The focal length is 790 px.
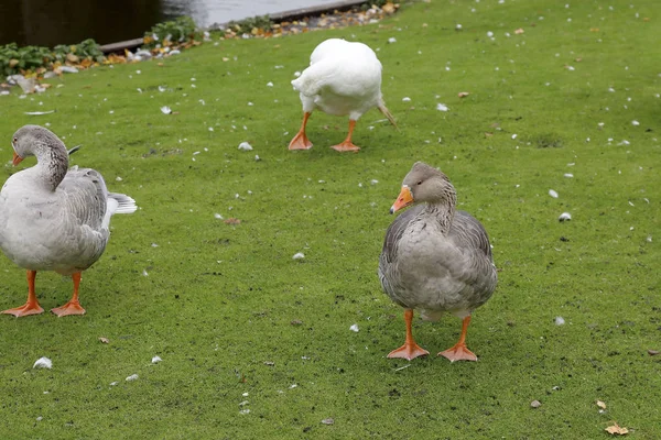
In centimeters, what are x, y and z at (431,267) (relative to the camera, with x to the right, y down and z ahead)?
(69, 33, 541)

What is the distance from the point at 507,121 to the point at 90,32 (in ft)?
35.3

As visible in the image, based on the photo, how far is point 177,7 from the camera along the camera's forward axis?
67.0 ft

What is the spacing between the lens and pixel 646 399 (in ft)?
17.8

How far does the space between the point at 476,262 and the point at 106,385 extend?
2781 millimetres

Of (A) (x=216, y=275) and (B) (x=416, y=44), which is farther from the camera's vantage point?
(B) (x=416, y=44)

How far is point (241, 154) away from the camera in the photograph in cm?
1025

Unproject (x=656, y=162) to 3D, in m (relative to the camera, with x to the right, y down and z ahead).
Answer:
(3.95, -0.70, 9.63)

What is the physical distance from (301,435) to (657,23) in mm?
13322

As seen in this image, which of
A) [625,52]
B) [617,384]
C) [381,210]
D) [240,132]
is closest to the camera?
[617,384]

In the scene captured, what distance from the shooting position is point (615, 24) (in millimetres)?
15508

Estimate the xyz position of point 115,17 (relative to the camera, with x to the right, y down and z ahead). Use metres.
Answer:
(-5.20, -4.91, 19.20)

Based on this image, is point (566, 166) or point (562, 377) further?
point (566, 166)

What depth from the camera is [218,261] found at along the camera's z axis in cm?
765

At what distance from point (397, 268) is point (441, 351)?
1.01m

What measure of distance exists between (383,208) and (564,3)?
10.3 metres

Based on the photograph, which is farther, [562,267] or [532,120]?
[532,120]

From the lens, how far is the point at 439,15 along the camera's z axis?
54.7 ft

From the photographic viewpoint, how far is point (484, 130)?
425 inches

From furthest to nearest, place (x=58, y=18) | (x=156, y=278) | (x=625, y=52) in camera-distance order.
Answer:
1. (x=58, y=18)
2. (x=625, y=52)
3. (x=156, y=278)

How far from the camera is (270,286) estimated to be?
23.5ft

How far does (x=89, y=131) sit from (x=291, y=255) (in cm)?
465

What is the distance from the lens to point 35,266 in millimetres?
6332
